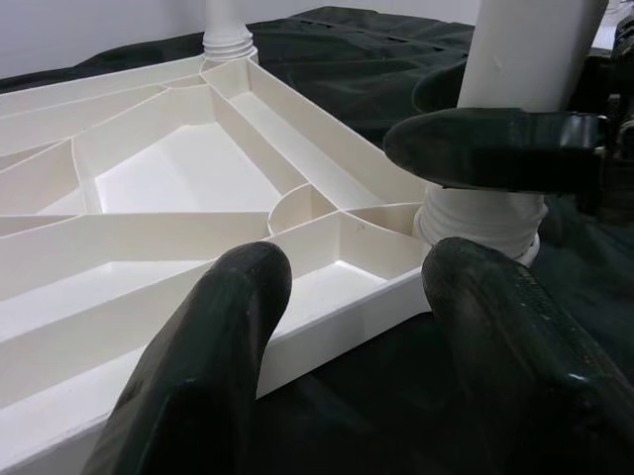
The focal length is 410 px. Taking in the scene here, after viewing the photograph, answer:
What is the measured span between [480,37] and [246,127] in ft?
0.618

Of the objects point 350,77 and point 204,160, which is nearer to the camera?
point 204,160

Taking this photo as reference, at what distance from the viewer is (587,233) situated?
8.86 inches

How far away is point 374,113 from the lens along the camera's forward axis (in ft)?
1.176

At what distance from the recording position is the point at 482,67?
12.7 cm

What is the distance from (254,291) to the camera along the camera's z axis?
3.00 inches

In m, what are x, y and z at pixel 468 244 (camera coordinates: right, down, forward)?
(0.033, 0.002, 0.089)

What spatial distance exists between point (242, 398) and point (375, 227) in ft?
0.415

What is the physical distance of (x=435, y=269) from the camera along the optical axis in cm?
9.3

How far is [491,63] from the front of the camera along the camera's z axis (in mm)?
125

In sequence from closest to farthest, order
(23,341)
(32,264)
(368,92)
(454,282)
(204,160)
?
(454,282)
(23,341)
(32,264)
(204,160)
(368,92)

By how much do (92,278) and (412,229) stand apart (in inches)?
6.30

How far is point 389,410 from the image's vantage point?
15.8cm

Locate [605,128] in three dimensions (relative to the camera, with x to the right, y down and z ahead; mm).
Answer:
(77, -29, 108)

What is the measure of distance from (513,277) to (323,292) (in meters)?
0.122

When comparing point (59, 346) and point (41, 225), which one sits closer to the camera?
point (59, 346)

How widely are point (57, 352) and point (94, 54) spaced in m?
0.444

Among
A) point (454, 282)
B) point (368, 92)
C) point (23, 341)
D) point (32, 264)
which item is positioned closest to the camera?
point (454, 282)

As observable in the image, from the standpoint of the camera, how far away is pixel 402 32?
1.757ft

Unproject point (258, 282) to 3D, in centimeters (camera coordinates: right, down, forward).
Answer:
(-1.2, 0.9, 7.9)

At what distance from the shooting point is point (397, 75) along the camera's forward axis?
411mm

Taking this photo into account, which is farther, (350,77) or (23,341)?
(350,77)

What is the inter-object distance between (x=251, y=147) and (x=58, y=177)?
12.2 cm
